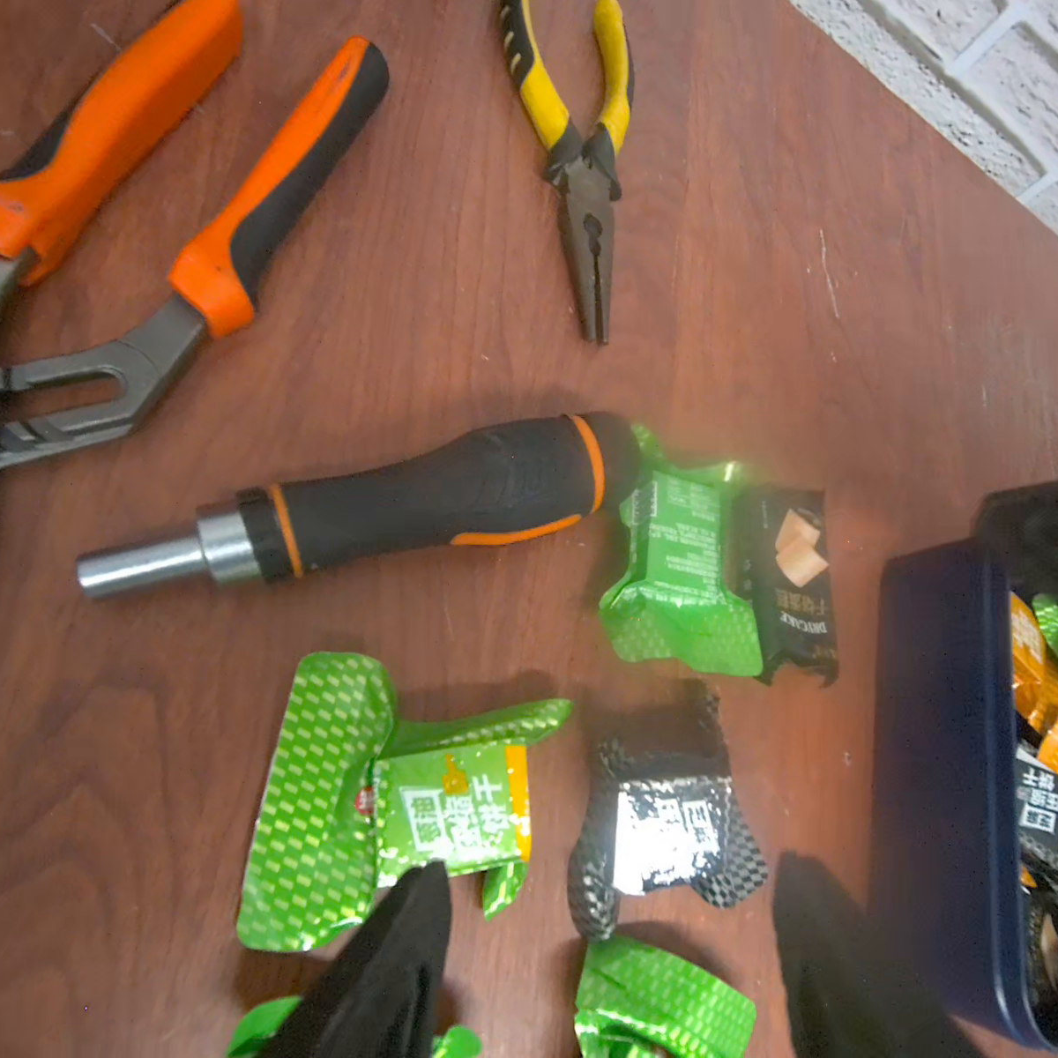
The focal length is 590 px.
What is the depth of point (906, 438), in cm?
33.7
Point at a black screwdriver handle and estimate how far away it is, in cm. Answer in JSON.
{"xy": [527, 475], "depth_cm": 17.7}
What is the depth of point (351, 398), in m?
0.19
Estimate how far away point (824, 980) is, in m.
0.07
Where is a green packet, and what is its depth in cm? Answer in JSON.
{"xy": [674, 611], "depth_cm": 21.1}
